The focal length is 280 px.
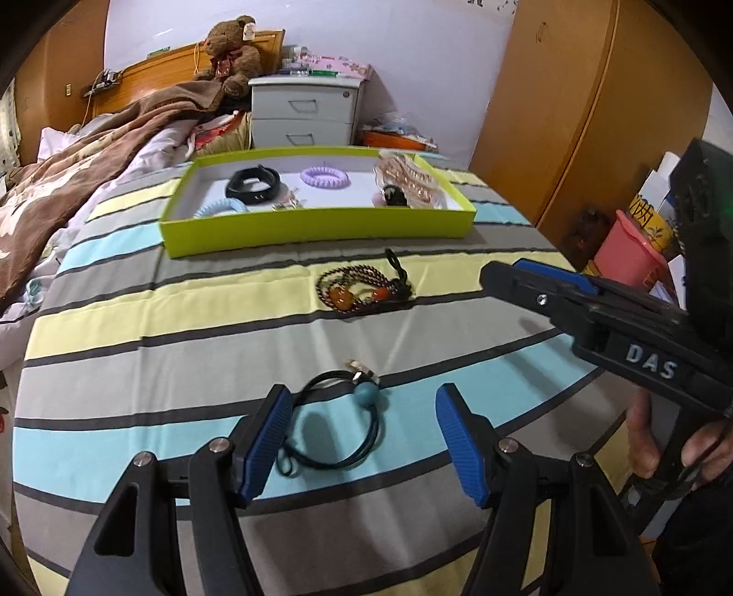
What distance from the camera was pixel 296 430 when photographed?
12.9 cm

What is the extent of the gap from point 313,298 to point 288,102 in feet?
3.19

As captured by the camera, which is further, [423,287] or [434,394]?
[423,287]

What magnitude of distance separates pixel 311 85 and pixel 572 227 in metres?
0.98

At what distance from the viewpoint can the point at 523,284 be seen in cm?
11.4

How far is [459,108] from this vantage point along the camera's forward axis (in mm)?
1089

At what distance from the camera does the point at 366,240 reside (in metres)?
0.23

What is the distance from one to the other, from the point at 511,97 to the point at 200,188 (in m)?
1.20

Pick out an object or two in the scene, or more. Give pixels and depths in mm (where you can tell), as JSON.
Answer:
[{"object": "teddy bear", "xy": [229, 50]}, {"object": "pink bucket", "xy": [630, 257]}, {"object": "green tray", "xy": [316, 227], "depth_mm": 209}, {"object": "black cord necklace", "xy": [336, 423]}, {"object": "grey nightstand", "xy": [305, 110], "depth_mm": 795}, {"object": "striped counter", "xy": [137, 367], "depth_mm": 129}]

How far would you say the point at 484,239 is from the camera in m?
0.27

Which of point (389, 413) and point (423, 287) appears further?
point (423, 287)

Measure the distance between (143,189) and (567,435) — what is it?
51.2cm

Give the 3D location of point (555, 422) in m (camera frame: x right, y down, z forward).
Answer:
(0.132, 0.073, 0.149)

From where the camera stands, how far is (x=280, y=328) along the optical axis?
0.17m

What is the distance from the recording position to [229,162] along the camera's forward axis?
0.27 m

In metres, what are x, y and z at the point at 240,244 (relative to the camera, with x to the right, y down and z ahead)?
(-0.095, -0.055, 0.200)

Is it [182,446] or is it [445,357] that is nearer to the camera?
[182,446]

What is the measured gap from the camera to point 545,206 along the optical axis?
66.0 cm
